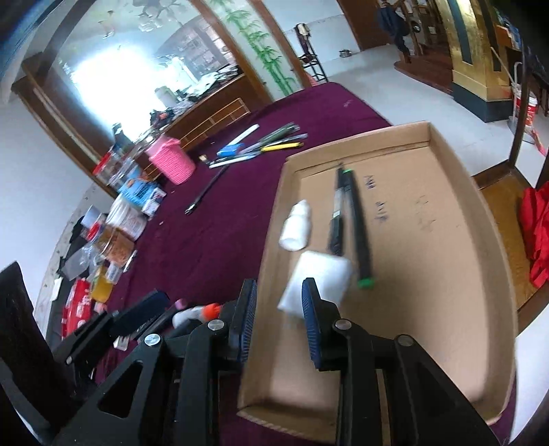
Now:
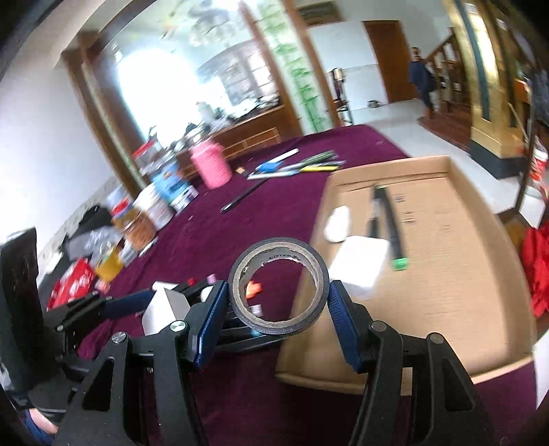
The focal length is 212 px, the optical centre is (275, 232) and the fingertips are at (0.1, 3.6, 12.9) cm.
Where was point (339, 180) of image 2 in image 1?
[298, 166]
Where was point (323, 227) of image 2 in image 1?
[279, 234]
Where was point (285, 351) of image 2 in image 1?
[247, 382]
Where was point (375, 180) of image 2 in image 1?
[341, 159]
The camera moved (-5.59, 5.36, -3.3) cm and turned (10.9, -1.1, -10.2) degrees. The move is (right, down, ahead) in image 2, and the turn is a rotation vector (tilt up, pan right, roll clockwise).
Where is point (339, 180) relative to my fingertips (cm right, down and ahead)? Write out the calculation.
Match in image 1: (298, 166)
Lens distortion: small
With the camera's turn undone = (298, 166) rotated by (-10.9, 1.1, 10.2) degrees = (309, 213)
Disparity in y = 213 - 180 = 33 px
Pixels from centre = 213 - 232 = -19 px
Depth = (focal length · move down - pixels from centre · move ahead) / disparity = (212 · 5.36 - (-19) · (-3.3)) / 33 = (1136.32 - 62.7) / 33 = 1073.62 / 33 = 32.5 cm
Right of the camera ≈ 10.3 cm
Down from the camera ≈ -8.3 cm
From the fingertips = (right, down, depth) - fingertips = (10.3, -8.3, 32.5) - (0.1, 3.6, 12.9) = (10.2, -11.9, 19.6) cm
Would closing now pinch that exact spot? no
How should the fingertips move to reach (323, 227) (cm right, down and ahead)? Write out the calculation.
Match in image 1: (279, 234)
Lens distortion: small
With the camera's turn undone = (279, 234) rotated by (-10.9, 1.1, 10.2) degrees = (279, 276)
Disparity in y = 276 - 227 = 49 px
Pixels from centre = 276 - 232 = 44 px
Depth = (focal length · move down - pixels from centre · move ahead) / disparity = (212 · 5.36 - 44 · (-3.3)) / 49 = (1136.32 - (-145.2)) / 49 = 1281.52 / 49 = 26.2 cm
Right of the camera = (x - centre x) · depth / focal length = (323 - 275) · 26.2 / 212 = 5.9 cm
Down from the camera = (y - centre y) · depth / focal length = (227 - 232) · 26.2 / 212 = -0.6 cm
From the fingertips = (right, down, depth) - fingertips = (5.9, -0.6, 26.2) - (0.1, 3.6, 12.9) = (5.8, -4.2, 13.3) cm
Would closing now pinch that exact spot? no
